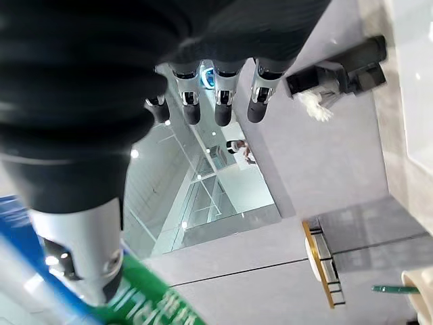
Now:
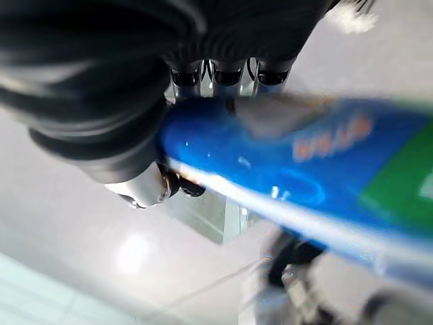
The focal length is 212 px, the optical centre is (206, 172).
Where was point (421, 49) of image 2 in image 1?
[358, 150]
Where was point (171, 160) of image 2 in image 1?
moved
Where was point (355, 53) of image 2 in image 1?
[309, 134]
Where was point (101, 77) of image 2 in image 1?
on the gripper
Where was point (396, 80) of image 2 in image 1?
[333, 168]
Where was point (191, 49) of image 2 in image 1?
on the gripper
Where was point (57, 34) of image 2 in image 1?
on the gripper
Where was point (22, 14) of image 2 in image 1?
on the gripper
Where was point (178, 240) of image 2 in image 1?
hidden
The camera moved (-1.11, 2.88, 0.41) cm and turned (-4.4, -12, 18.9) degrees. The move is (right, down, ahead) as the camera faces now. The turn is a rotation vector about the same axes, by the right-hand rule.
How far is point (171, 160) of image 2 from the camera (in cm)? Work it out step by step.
Match in image 1: it moved, so can't triangulate
Depth by eye ≈ 12.5 cm
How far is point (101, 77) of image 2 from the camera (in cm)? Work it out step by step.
Match in image 1: it moves with the camera, so can't triangulate
Depth by eye ≈ 5.4 cm
